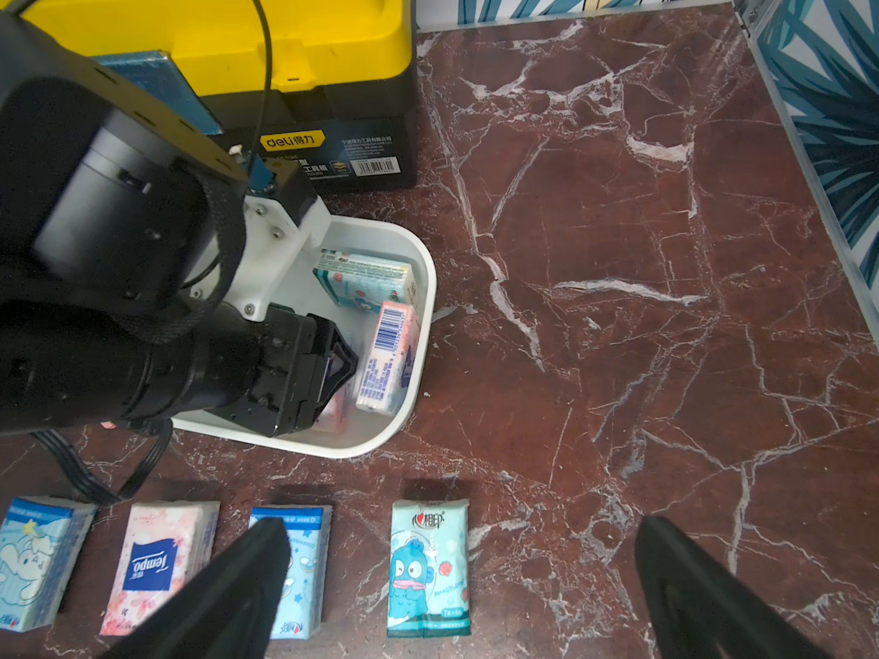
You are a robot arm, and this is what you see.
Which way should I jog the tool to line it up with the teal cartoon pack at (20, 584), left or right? left
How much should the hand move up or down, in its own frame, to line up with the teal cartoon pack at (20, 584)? 178 mm down
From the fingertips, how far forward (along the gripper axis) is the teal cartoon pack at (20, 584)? approx. 89 mm
